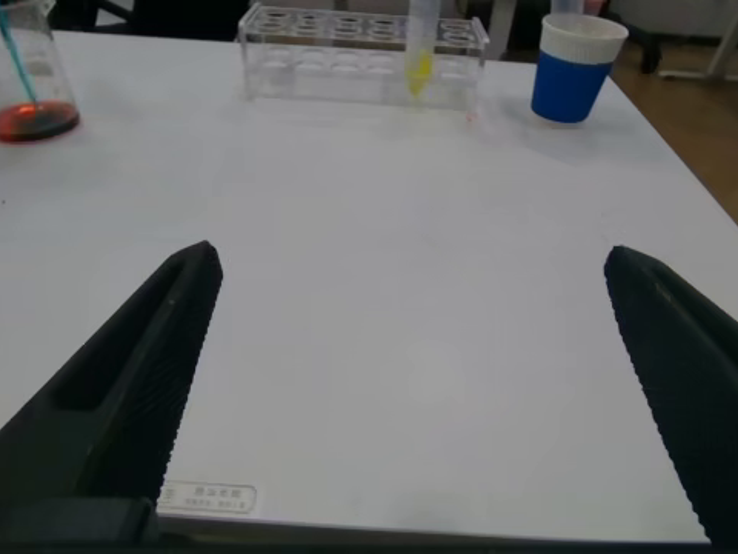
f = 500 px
- Point [212, 206] vs point [385, 507], which is nearer the lens?
= point [385, 507]
- Point [292, 268] vs point [222, 374], which is nearer the lens?
= point [222, 374]
- Point [172, 516] vs point [446, 371], which is nearer the lens?
= point [172, 516]
- If I'm looking through this camera, how far away is point [383, 257] in meters?
= 0.343
- Compute the norm of the vector from point [292, 268] to point [172, 516]. I need it in meters.
= 0.164
- Estimate the real-world distance between point [385, 507] and point [383, 257]. I need it in meters.
= 0.169
- How far is point [212, 206] to point [446, 371] in meters?
= 0.217
